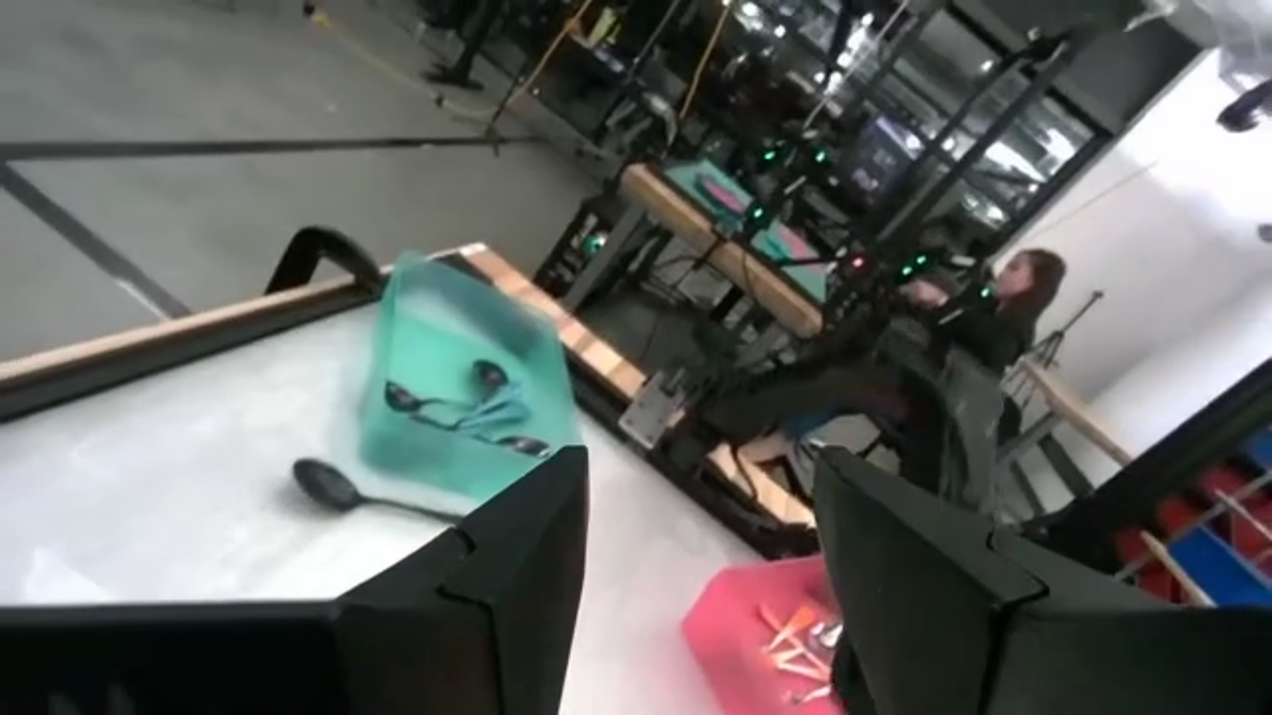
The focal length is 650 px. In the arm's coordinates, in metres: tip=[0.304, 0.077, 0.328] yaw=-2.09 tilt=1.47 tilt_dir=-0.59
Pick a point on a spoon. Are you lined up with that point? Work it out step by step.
Spoon: pixel (324, 483)
Where the gripper would land, going straight down: below the image
Offset right in the image ≈ -0.066 m
Offset up in the image ≈ 0.272 m
Image right, in the arm's axes = (cos(yaw), sin(yaw)) = (cos(-2.09), sin(-2.09)) = (-0.496, -0.868)
Image up, in the arm's axes = (-sin(yaw), cos(yaw)) = (0.868, -0.496)
Move = offset right × image right + offset up × image up = -0.066 × (-0.496, -0.868) + 0.272 × (0.868, -0.496) = (0.269, -0.078) m
Target = tip + move = (0.304, 0.077) + (0.269, -0.078) = (0.573, -0.001) m
Length of the move = √(0.269² + (-0.078)²) = 0.280 m
Lined up (within 0.02 m)? 0.280 ≥ 0.02, so no
